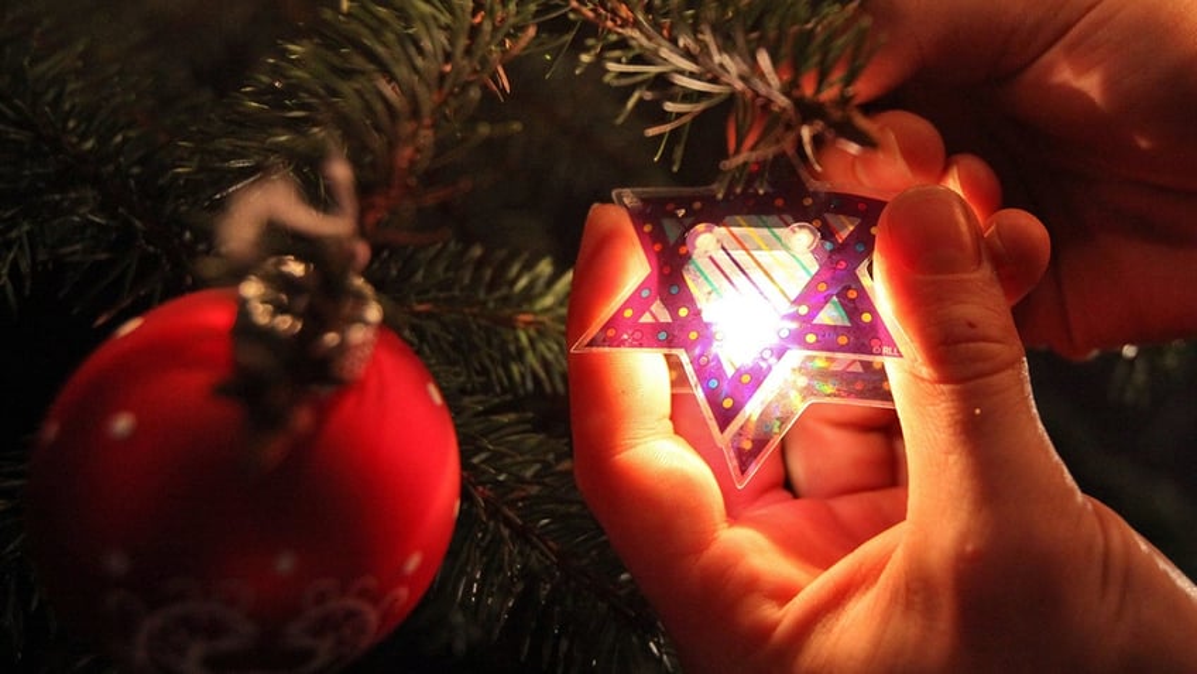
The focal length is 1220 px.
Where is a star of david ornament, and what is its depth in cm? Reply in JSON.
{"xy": [757, 307], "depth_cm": 22.0}
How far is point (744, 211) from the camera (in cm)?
22.1
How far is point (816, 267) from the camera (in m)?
0.219
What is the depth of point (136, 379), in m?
0.161
